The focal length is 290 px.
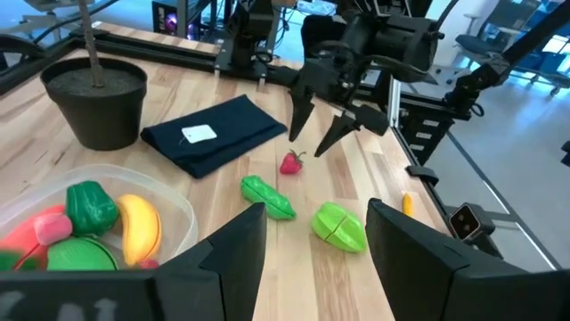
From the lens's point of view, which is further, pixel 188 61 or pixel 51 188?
pixel 188 61

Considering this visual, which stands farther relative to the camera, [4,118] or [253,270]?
[4,118]

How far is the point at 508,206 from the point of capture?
2.093 metres

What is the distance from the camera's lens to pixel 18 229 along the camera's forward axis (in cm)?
26.3

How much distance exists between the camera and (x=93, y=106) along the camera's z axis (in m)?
0.356

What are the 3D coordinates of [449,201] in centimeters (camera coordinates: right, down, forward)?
(111.9, 26.1, 198.9)

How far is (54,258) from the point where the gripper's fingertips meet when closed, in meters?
0.257

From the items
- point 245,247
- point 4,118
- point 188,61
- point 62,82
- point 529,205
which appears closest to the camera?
point 245,247

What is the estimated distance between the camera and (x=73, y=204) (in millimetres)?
279

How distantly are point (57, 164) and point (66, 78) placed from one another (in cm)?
11.9

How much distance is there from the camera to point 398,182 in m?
0.520

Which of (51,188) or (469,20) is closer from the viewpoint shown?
(51,188)

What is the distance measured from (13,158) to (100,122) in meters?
0.118

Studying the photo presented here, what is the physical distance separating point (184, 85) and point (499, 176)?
2.691 meters

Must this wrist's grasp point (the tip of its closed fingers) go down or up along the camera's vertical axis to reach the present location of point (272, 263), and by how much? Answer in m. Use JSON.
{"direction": "down", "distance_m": 0.099}

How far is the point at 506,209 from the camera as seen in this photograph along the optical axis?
6.776 ft

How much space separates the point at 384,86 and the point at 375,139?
19.9cm

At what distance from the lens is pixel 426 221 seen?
1.492 ft

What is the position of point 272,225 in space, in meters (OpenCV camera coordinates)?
(-0.021, 0.082, 0.383)

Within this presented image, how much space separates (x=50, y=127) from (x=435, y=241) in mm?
535

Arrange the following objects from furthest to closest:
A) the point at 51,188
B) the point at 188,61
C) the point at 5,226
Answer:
the point at 188,61
the point at 51,188
the point at 5,226

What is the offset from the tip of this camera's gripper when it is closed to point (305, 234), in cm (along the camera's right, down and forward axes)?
(1.3, 7.6, 27.3)

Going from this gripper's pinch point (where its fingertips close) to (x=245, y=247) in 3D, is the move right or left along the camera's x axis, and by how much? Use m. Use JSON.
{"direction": "left", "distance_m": 0.021}

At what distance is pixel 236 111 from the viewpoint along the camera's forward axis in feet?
1.835

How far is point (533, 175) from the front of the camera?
2537mm

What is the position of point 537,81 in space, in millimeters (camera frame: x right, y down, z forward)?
(4115, -1348, 4706)

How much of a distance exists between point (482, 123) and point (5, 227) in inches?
151.73
